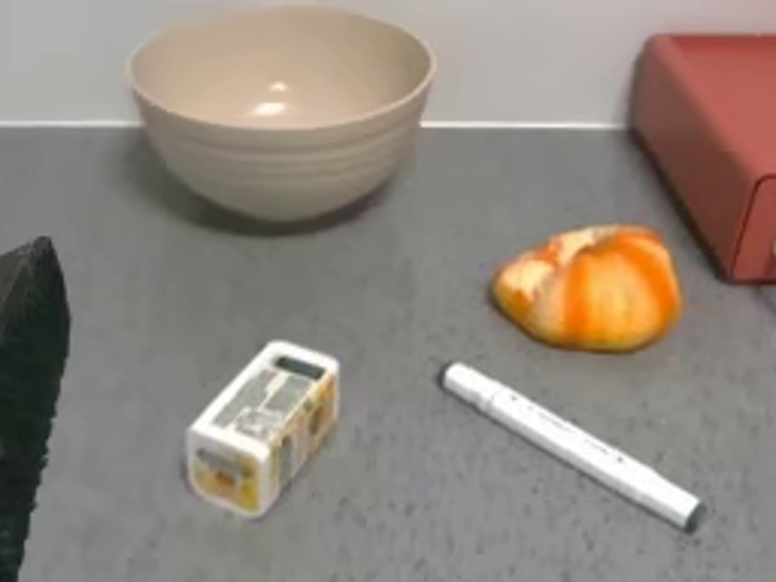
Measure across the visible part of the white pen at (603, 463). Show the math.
Actual span ~ 14.6 cm
Opposite edges: (444, 370), (698, 518)
Span in the image = sqrt((698 - 444)**2 + (518 - 370)**2) = 294 px
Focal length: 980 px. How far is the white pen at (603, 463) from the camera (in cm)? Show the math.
Distance from the camera = focal length * actual span / span in the image = 980 * 14.6 / 294 = 48.7 cm
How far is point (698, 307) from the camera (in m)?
0.590
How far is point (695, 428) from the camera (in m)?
0.507
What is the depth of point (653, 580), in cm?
43.1
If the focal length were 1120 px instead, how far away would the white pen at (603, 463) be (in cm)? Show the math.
Distance from the camera = focal length * actual span / span in the image = 1120 * 14.6 / 294 = 55.6 cm
